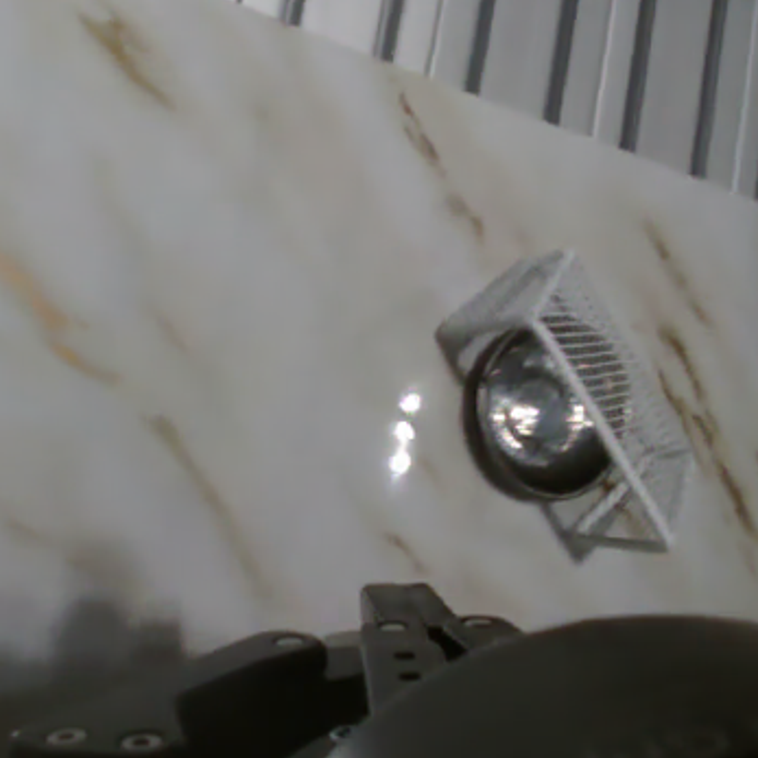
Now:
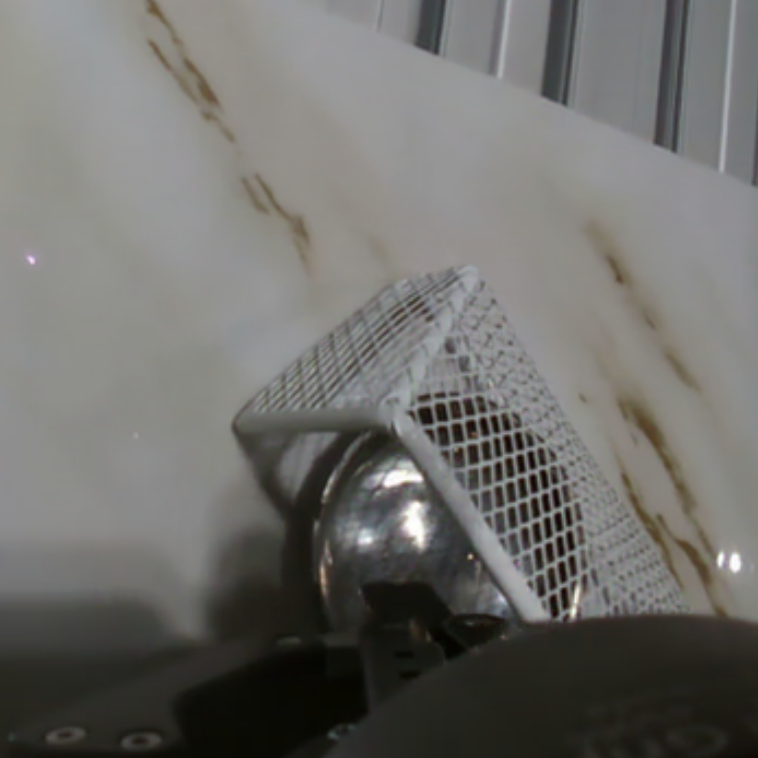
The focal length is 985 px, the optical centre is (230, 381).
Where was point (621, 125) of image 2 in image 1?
[669, 164]
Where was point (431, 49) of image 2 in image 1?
[555, 122]
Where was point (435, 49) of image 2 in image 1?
[557, 122]
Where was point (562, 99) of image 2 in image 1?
[632, 148]
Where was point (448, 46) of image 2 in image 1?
[564, 120]
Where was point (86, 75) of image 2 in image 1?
[372, 146]
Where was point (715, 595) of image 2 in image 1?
[714, 449]
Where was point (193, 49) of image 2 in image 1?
[424, 129]
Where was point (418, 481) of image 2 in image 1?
[540, 364]
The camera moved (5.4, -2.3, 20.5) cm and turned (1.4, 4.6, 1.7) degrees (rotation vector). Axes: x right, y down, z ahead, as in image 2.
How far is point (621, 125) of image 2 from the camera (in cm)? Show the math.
Same point in image 1: (669, 164)
Lens distortion: small
With the camera's turn undone = (669, 164) rotated by (-1.4, -4.6, -1.7) degrees = (569, 184)
Disparity in y = 184 - 125 = 59 px
Pixels from centre = 184 - 381 = -197 px
Depth = (focal length * move down - pixels from centre * move ahead) / disparity = (985 * (-2.3) - (-197) * 20.5) / 59 = (-2265.5 - (-4038.5)) / 59 = 1773 / 59 = 30.1 cm
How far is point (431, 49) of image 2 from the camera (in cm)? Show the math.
Same point in image 1: (555, 122)
Lens distortion: small
With the camera's turn undone = (555, 122) rotated by (-1.4, -4.6, -1.7) degrees = (461, 145)
Disparity in y = 145 - 49 = 96 px
Pixels from centre = 145 - 381 = -236 px
Depth = (focal length * move down - pixels from centre * move ahead) / disparity = (985 * (-2.3) - (-236) * 20.5) / 96 = (-2265.5 - (-4838)) / 96 = 2572.5 / 96 = 26.8 cm
